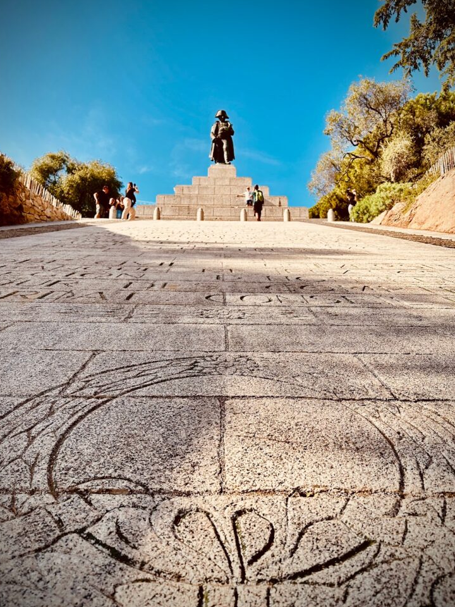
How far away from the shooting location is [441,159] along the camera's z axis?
1360 centimetres

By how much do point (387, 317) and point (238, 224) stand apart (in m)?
13.3

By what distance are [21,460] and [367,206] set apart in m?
20.0

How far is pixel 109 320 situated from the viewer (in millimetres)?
2671

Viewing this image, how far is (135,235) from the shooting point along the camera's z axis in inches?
404

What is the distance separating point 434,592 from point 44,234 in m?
10.6

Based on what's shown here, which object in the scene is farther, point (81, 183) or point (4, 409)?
point (81, 183)

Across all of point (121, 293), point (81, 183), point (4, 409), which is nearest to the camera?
point (4, 409)

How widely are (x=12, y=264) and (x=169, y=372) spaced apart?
4.22 meters

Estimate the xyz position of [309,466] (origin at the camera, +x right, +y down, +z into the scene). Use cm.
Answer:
(23, 46, 113)

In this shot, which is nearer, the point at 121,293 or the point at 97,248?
the point at 121,293

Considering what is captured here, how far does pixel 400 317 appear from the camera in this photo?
9.36 feet

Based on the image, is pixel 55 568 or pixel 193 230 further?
pixel 193 230

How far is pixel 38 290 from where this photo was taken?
11.7 ft

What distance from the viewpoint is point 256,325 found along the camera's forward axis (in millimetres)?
2630

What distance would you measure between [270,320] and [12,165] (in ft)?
47.3

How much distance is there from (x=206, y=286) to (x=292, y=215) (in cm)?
2226

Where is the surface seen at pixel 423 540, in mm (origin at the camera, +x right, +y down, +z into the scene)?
(435, 526, 898)

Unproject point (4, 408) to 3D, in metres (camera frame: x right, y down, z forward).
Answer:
(-0.79, 0.37, 1.42)

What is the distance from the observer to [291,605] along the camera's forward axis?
76cm

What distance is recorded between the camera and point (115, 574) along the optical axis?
0.81 m

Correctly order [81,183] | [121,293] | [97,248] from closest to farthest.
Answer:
[121,293], [97,248], [81,183]

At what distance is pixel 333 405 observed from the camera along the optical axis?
151 centimetres
